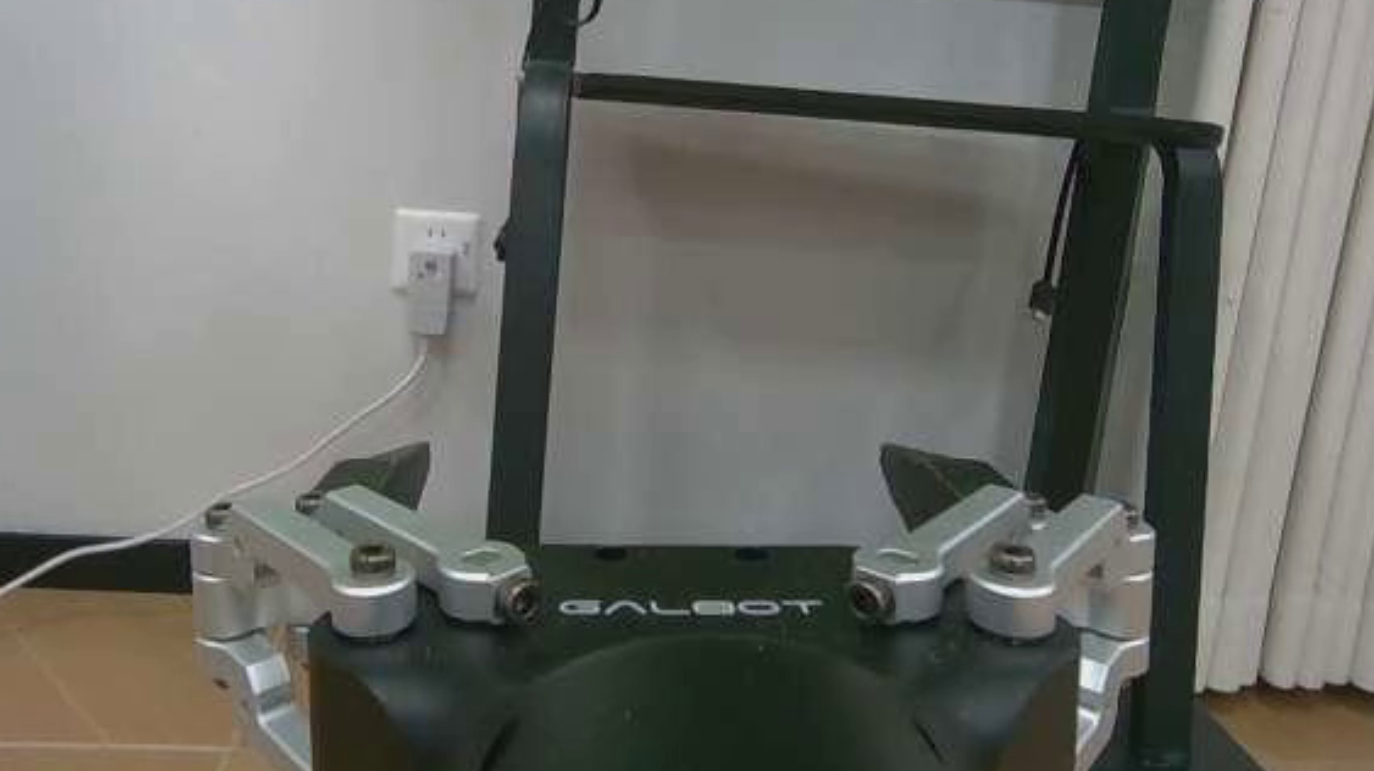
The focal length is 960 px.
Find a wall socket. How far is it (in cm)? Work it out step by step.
Location: (423, 230)
Edges: (395, 247), (480, 255)
Apparent size = sqrt((480 - 395)^2 + (255 - 247)^2) = 85 px
Real size: about 8.6 cm
Depth = focal length * real size / apparent size = 960 * 8.6 / 85 = 97.1 cm
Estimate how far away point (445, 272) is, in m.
0.946
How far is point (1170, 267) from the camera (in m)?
0.750
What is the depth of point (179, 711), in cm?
85.0
